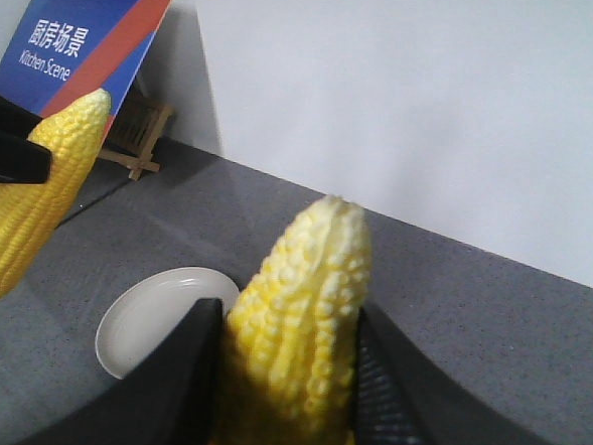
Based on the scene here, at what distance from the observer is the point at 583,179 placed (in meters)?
0.574

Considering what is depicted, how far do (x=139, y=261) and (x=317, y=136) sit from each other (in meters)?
0.353

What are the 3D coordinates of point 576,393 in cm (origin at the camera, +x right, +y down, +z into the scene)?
(28.4, 17.3, 51.8)

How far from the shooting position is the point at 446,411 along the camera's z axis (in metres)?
0.073

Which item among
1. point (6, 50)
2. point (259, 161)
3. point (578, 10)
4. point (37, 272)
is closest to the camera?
point (578, 10)

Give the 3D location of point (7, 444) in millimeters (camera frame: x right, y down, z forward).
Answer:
(-318, 244, 552)

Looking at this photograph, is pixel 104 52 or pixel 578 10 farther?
pixel 104 52

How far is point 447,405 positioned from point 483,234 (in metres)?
0.675

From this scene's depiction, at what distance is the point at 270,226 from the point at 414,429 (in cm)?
74.5

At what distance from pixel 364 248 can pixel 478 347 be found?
523 millimetres

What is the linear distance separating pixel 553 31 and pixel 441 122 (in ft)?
0.562

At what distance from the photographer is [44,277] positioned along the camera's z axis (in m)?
0.791

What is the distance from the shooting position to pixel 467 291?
64.3 centimetres

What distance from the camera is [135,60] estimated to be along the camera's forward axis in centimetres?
82.5

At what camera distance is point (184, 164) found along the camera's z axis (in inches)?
40.54

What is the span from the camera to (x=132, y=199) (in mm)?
947

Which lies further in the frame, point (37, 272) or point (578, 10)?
point (37, 272)

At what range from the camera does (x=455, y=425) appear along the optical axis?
69 mm

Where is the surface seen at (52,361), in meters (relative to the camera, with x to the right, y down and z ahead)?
(-0.313, 0.179, 0.645)

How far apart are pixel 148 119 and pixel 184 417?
1.042 meters

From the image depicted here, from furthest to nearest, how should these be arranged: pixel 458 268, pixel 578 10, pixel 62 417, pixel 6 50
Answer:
pixel 6 50 → pixel 458 268 → pixel 62 417 → pixel 578 10

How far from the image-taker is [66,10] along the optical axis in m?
0.994

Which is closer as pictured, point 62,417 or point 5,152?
point 5,152
